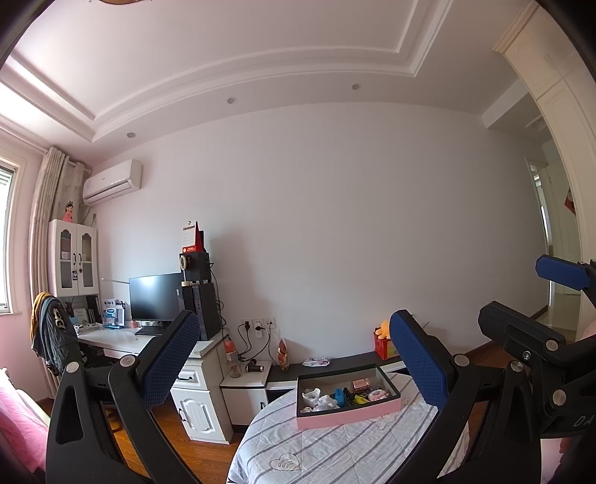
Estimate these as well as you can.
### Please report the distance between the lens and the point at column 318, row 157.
5.8 ft

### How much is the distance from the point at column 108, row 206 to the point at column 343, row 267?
7.9 ft

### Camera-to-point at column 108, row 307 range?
5.4 ft

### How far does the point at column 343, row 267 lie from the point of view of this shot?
5.4 ft

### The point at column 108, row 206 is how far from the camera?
6.0 ft

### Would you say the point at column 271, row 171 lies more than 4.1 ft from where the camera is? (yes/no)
Yes

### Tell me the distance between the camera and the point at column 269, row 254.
5.5 ft

